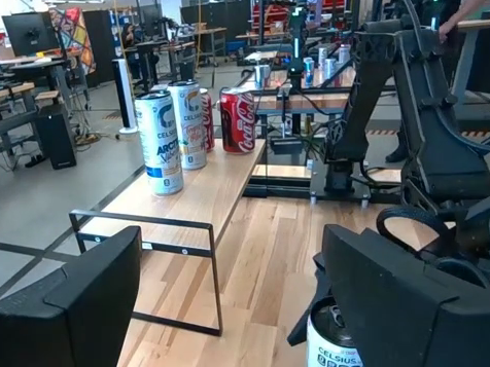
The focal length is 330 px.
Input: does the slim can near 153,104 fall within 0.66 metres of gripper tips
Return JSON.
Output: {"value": true}
